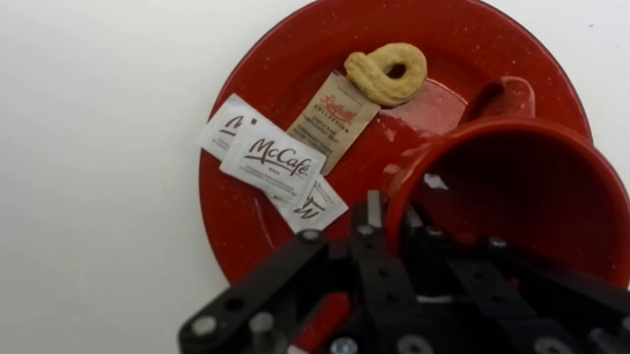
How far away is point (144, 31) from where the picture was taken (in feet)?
0.871

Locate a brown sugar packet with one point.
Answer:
(339,117)

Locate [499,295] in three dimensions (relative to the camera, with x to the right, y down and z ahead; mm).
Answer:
(47, 30, 92)

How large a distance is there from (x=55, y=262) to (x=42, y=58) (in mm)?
154

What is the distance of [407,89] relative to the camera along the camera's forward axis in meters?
0.249

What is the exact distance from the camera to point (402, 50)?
24.0cm

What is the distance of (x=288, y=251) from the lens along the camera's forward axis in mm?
114

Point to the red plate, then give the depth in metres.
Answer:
(276, 54), 0.246 metres

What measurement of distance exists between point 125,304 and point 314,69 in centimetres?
22.7

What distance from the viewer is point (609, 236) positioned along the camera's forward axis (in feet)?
0.442

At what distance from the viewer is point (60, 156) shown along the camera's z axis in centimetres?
27.2

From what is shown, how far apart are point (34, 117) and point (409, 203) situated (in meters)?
0.282

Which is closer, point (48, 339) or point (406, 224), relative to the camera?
point (406, 224)

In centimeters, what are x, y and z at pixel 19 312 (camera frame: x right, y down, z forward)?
(-22.8, 10.4, 27.9)

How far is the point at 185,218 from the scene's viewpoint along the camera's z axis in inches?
10.69

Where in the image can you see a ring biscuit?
[388, 73]

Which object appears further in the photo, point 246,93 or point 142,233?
point 142,233

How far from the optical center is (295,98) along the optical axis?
0.857 ft

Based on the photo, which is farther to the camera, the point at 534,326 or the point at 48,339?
the point at 48,339

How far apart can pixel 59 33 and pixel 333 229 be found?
251mm
